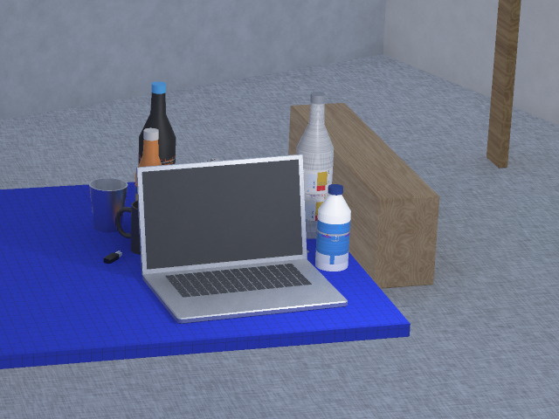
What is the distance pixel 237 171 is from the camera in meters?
4.46

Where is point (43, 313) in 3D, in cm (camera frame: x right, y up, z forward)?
(-44.2, -19.5, 424.5)

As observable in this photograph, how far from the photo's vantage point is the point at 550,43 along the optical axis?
7.87 m

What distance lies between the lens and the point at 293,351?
599.4 cm

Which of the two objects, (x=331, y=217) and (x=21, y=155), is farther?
(x=21, y=155)

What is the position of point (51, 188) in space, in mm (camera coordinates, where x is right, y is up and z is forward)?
(-492, 44, 4886)

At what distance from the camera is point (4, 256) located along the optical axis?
4.51 m

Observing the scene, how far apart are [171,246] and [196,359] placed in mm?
1521

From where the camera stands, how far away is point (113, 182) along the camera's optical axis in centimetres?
468.4

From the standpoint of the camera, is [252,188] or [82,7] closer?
[252,188]

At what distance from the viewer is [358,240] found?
6.53 metres

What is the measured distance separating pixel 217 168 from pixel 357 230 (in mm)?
2113

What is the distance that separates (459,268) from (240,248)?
220.6 centimetres

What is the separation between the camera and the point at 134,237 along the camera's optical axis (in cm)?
454.1

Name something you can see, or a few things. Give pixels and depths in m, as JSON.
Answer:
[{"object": "laptop", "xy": [229, 239], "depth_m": 4.472}, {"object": "bottle", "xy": [315, 162], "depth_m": 4.613}]

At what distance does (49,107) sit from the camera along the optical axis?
25.641 feet

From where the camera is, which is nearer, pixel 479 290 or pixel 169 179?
pixel 169 179

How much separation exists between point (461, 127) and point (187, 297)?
364.1 cm
